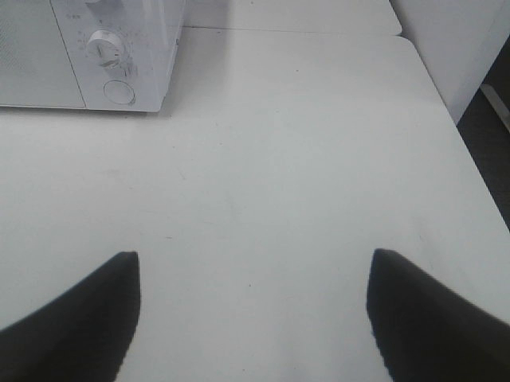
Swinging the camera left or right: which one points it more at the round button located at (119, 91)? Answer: Left.
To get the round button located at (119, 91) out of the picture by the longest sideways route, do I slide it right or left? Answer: Right.
